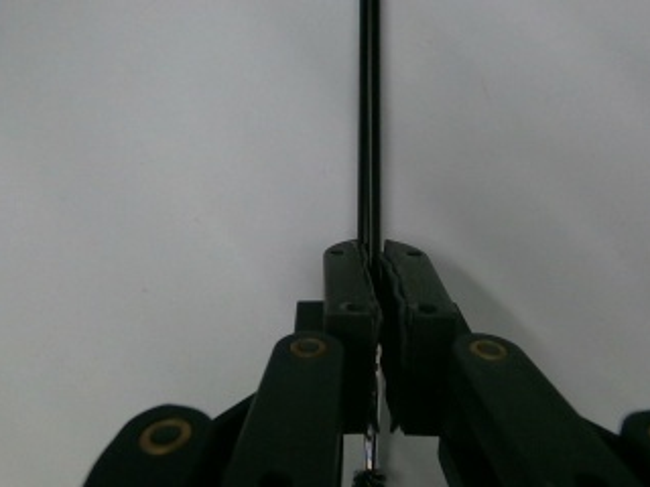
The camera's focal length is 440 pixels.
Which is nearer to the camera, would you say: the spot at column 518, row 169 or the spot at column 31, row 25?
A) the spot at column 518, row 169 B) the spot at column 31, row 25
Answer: A
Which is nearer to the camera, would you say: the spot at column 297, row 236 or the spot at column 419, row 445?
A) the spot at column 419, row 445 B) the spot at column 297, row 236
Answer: A
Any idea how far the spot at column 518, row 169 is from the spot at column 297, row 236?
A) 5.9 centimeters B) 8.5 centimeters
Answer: A
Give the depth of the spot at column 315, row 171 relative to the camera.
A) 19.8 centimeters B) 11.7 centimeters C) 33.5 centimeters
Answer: B
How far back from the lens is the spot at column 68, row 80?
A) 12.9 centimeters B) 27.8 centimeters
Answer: A
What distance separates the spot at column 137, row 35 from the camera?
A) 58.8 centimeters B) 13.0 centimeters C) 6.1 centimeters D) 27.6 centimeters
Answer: B
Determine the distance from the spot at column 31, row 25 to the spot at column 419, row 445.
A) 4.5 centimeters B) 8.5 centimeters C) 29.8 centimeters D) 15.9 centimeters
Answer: D
